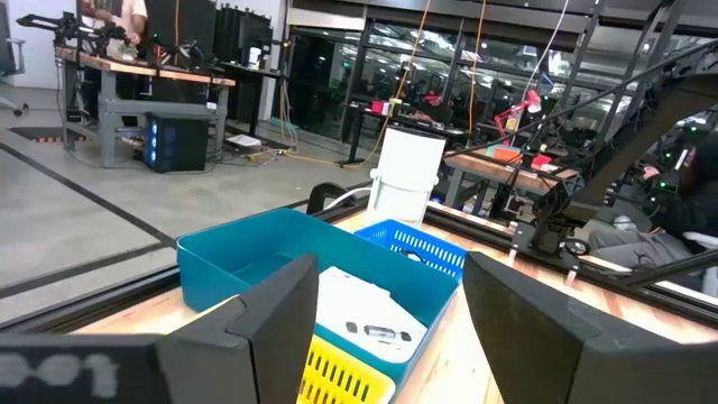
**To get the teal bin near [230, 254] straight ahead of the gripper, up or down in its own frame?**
To aim directly at the teal bin near [230, 254], the end effector must shift, in its own frame, down.

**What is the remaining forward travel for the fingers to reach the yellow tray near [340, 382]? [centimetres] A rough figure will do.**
11 centimetres or so.

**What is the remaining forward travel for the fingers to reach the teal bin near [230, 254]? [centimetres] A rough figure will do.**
29 centimetres or so.

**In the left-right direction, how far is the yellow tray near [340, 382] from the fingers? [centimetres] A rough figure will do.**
For the yellow tray near [340, 382]: 3 centimetres to the left.

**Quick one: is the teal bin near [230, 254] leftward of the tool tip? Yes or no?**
yes

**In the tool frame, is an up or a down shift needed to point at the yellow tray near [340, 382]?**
To aim directly at the yellow tray near [340, 382], the end effector must shift, in its own frame, down.

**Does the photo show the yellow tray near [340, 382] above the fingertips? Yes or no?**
No.

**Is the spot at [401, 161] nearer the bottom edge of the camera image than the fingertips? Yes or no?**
No.

